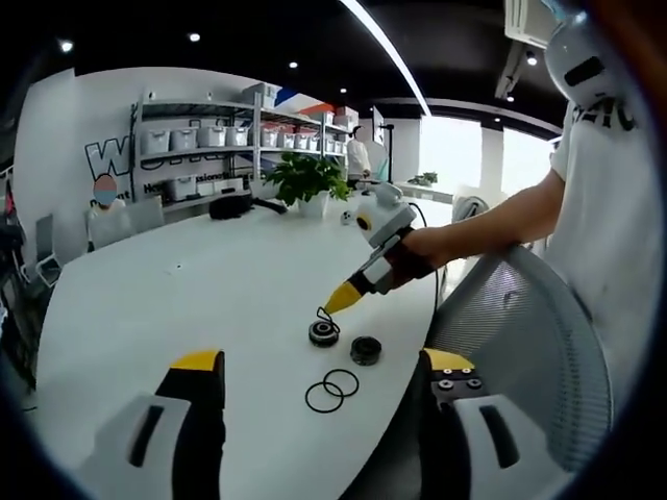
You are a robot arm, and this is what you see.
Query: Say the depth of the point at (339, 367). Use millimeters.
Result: 260 mm
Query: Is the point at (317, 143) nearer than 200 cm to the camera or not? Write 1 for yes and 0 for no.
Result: 0
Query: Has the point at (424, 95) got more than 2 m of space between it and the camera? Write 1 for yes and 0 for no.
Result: 1
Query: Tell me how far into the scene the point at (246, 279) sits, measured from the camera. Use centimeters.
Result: 46.2 cm
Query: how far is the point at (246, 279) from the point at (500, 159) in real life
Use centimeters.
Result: 610.9 cm
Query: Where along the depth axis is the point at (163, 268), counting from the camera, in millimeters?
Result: 486 mm
